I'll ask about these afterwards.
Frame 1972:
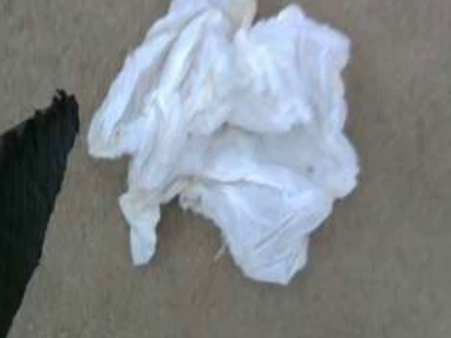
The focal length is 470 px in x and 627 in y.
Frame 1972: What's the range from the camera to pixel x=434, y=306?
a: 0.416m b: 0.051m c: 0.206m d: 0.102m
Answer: c
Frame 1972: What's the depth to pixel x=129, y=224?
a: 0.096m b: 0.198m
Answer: b
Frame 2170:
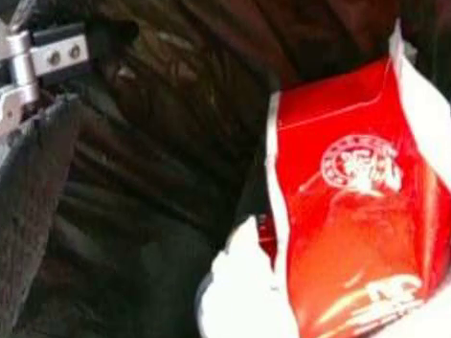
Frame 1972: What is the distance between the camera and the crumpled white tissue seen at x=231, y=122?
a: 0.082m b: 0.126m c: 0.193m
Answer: c
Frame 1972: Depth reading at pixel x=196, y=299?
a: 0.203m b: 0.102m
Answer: a
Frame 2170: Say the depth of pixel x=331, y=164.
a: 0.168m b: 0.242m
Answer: b
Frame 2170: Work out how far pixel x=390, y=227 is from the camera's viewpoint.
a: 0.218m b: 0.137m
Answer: a
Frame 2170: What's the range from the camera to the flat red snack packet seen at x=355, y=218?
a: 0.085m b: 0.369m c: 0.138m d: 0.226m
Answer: d
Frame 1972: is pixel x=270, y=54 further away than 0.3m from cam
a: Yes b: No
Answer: b
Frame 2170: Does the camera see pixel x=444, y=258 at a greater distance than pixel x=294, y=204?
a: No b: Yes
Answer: a
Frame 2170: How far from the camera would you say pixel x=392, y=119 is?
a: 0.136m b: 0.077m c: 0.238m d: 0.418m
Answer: c
